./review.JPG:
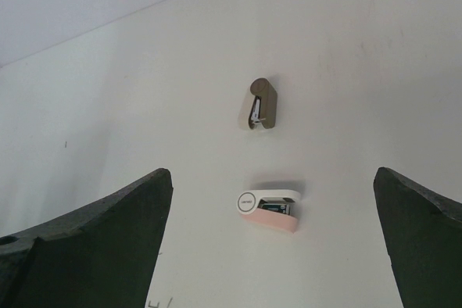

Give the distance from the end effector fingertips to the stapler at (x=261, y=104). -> 0.259 m.
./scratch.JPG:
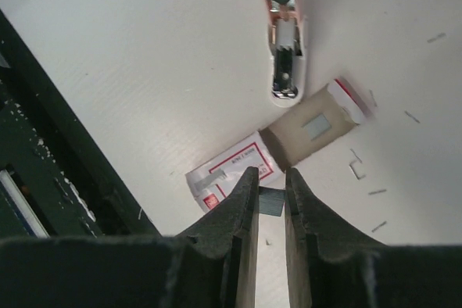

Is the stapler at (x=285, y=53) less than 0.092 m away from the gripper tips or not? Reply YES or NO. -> NO.
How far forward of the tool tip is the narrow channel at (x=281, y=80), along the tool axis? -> 0.101 m.
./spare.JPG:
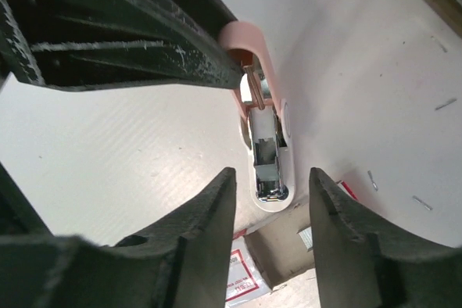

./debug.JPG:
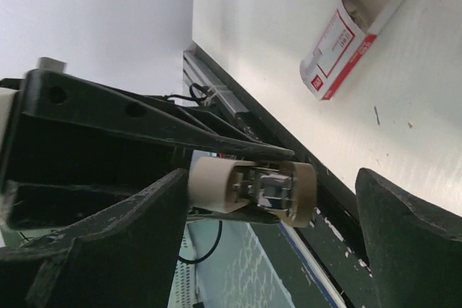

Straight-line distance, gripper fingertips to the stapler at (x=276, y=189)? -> 0.009 m.
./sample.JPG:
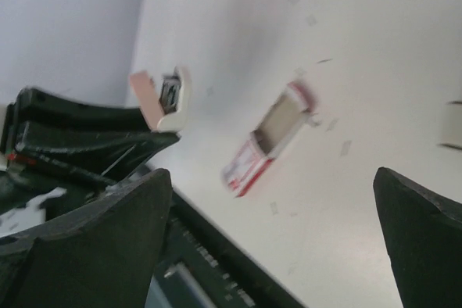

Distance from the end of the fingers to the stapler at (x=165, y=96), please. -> 0.177 m.
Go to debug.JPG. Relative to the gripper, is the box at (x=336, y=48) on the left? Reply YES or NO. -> NO.
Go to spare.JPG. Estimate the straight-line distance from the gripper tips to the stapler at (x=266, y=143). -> 0.045 m.
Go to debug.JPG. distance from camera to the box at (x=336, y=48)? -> 0.231 m.
